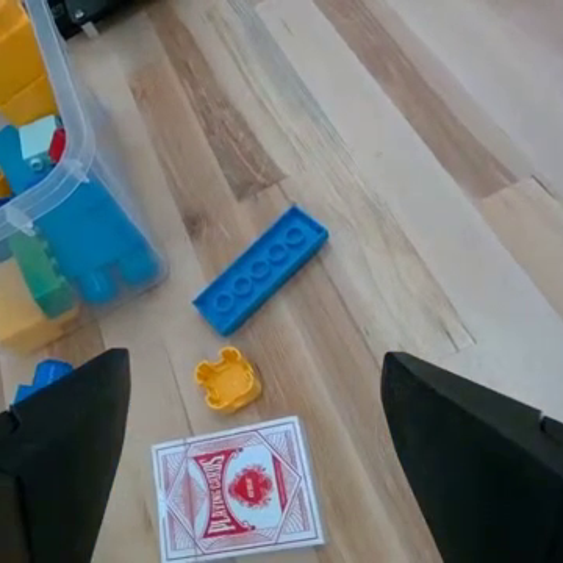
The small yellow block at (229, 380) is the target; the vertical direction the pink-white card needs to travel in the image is up.
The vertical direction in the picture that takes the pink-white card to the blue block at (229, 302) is up.
